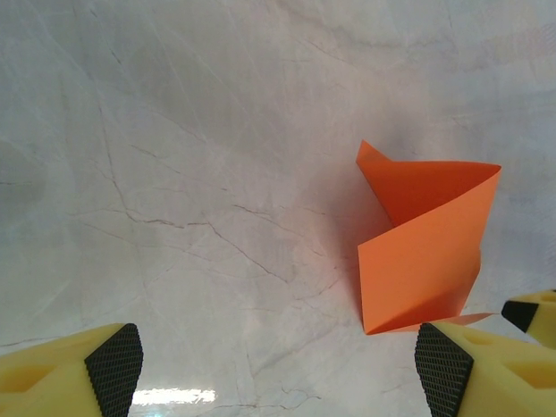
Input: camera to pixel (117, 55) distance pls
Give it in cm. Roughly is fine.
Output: That's 13 centimetres.
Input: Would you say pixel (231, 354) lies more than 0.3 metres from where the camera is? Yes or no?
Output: no
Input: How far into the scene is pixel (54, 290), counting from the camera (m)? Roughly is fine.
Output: The camera is 0.12 metres from pixel (54, 290).
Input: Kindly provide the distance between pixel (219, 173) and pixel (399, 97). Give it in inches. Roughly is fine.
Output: Looks like 6 inches.
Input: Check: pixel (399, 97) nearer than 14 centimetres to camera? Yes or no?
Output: no
